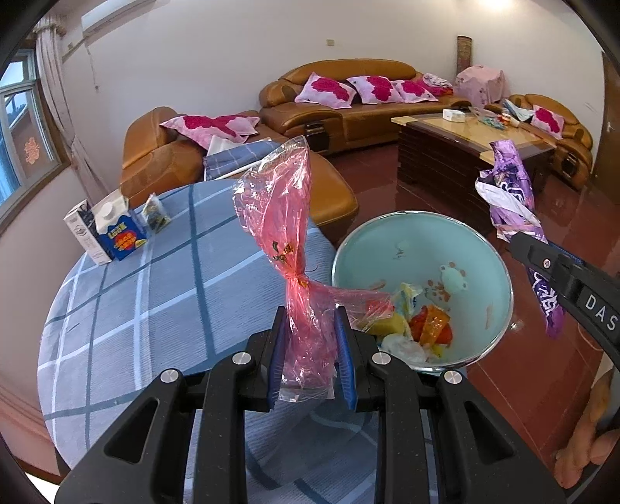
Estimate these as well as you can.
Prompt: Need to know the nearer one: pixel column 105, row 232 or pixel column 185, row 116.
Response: pixel column 105, row 232

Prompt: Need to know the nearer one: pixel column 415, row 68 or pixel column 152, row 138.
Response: pixel column 152, row 138

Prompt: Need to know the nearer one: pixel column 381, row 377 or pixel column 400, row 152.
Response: pixel column 381, row 377

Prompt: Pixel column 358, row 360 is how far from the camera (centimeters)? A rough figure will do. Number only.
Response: 8

